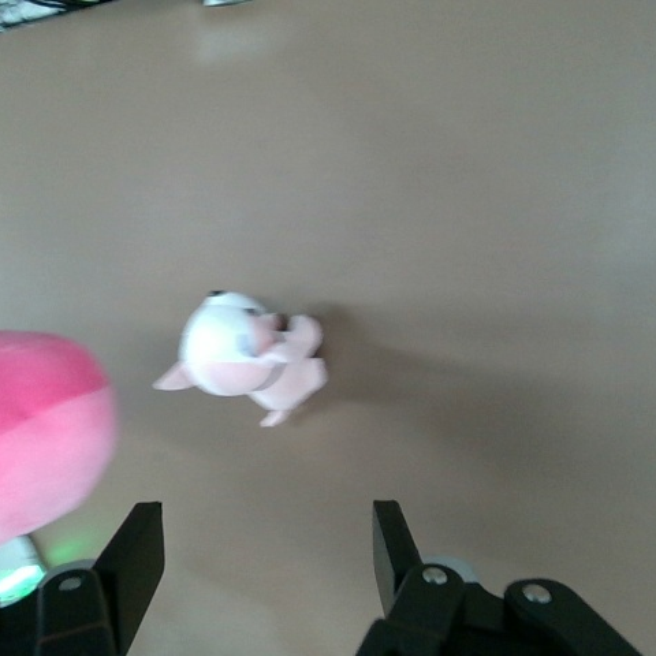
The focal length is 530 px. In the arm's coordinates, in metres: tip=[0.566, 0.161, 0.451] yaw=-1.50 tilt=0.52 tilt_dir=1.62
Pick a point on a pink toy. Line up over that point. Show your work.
Pink toy: pixel (235, 351)
Spot straight below the gripper: (500, 345)
Offset right in the image ≈ -0.233 m
Offset up in the image ≈ -0.001 m
Image right, in the arm's axes = (cos(yaw), sin(yaw)) = (cos(-1.50), sin(-1.50)) = (0.071, -0.997)
Image up, in the arm's axes = (-sin(yaw), cos(yaw)) = (0.997, 0.071)
Move = offset right × image right + offset up × image up = -0.233 × (0.071, -0.997) + (-0.001) × (0.997, 0.071) = (-0.018, 0.232) m
New position = tip + move = (0.566, 0.161) + (-0.018, 0.232) = (0.548, 0.393) m
Length of the move = √((-0.018)² + 0.232²) = 0.233 m
Lined up to begin with (within 0.02 m)? 0.233 ≥ 0.02, so no
